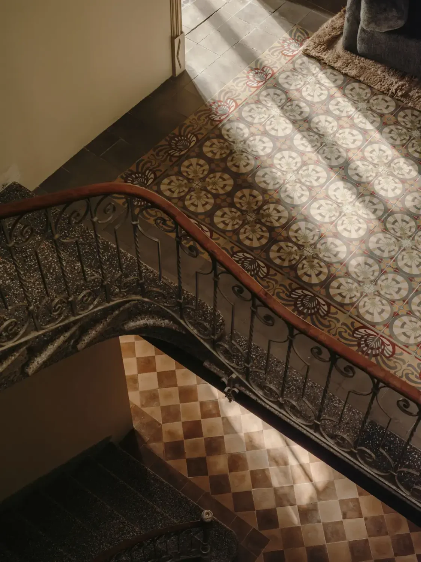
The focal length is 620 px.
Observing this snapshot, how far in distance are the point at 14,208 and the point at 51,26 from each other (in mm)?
2318

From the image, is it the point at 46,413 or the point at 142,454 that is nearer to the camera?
the point at 46,413

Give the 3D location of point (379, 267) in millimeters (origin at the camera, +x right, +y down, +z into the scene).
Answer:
(1230, -97, 4508)

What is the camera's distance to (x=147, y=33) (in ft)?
17.0

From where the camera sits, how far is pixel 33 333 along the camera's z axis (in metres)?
3.05

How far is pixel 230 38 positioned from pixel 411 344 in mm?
3591

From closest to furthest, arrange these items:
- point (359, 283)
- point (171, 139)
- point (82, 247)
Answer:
point (82, 247)
point (359, 283)
point (171, 139)

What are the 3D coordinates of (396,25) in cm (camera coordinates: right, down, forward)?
(162, -222, 539)

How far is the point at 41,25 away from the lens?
13.8ft

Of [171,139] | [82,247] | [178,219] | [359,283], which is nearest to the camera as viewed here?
[178,219]

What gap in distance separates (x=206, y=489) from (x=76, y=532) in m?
1.42

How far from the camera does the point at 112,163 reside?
16.8 feet

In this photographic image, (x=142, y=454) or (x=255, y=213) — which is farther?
(x=142, y=454)

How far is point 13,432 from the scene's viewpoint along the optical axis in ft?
15.1

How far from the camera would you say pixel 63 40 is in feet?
14.6

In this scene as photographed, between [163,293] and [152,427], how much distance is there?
122 inches

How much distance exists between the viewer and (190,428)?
6168 millimetres

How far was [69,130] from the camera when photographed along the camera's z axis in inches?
196

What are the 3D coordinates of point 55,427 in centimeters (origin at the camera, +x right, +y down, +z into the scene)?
(-128, 121, 511)

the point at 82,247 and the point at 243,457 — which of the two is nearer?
the point at 82,247

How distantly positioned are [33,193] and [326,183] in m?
2.28

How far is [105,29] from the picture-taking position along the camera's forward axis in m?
4.73

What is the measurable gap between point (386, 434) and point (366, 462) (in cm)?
18
